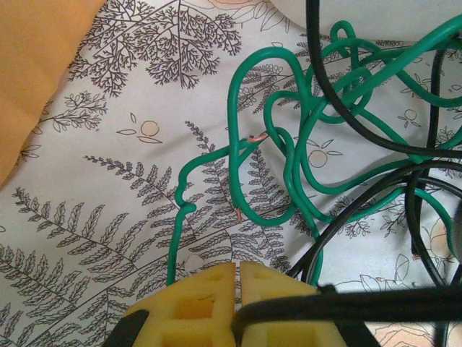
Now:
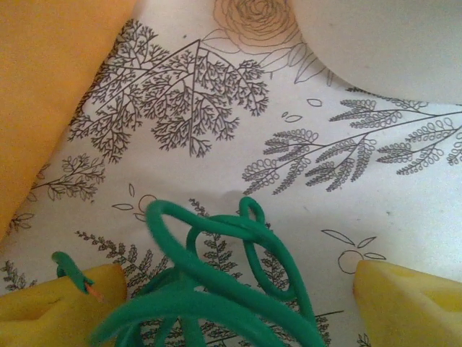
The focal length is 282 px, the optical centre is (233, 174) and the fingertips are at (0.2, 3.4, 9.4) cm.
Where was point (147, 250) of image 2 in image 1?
[152, 165]
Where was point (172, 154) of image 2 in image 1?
[166, 87]
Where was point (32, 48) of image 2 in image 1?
out of view
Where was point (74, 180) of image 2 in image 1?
[78, 113]
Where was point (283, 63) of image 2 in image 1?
[250, 16]
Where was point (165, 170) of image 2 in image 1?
[161, 100]
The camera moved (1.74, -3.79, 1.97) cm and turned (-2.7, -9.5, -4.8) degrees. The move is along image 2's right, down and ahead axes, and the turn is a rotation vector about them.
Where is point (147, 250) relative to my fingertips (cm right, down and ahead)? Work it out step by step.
In image 1: (152, 165)
Lens distortion: small
With the camera's turn undone = (152, 165) rotated by (2.7, 9.5, 4.8) degrees = (202, 148)
Disparity in y = 148 − 250 = -102 px
Pixels from centre = 148 − 174 = -26 px
Depth = (focal length × move down − pixels from centre × move ahead) ÷ disparity = (282 × (-3.79) − (-26) × 1.97) ÷ (-102) = (-1068.78 − (-51.22)) ÷ (-102) = -1017.56 ÷ (-102) = 10.0 cm
Right of the camera = (x − centre x) × depth ÷ focal length = (147 − 233) × 10.0 ÷ 282 = -3.0 cm
Down from the camera = (y − centre y) × depth ÷ focal length = (250 − 174) × 10.0 ÷ 282 = 2.7 cm
Offset = (right, down, depth) − fingertips = (-3.0, 2.7, 10.0) − (0.2, 3.4, 9.4) = (-3.2, -0.7, 0.6) cm
Would the fingertips close on that exact spot? maybe
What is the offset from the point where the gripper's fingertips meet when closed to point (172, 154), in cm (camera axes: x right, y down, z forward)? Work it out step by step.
In image 1: (166, 87)
Lens distortion: small
With the camera's turn undone = (166, 87) rotated by (2.7, 9.5, 4.8) degrees = (221, 71)
Disparity in y = 71 − 154 = -83 px
Pixels from centre = 71 − 174 = -103 px
Depth = (focal length × move down − pixels from centre × move ahead) ÷ disparity = (282 × (-3.79) − (-103) × 1.97) ÷ (-83) = (-1068.78 − (-202.91)) ÷ (-83) = -865.87 ÷ (-83) = 10.4 cm
Right of the camera = (x − centre x) × depth ÷ focal length = (172 − 233) × 10.4 ÷ 282 = -2.2 cm
Down from the camera = (y − centre y) × depth ÷ focal length = (154 − 174) × 10.4 ÷ 282 = -0.7 cm
Offset = (right, down, depth) − fingertips = (-2.2, -0.7, 10.4) − (0.2, 3.4, 9.4) = (-2.4, -4.1, 1.0) cm
Would the fingertips close on that exact spot? no
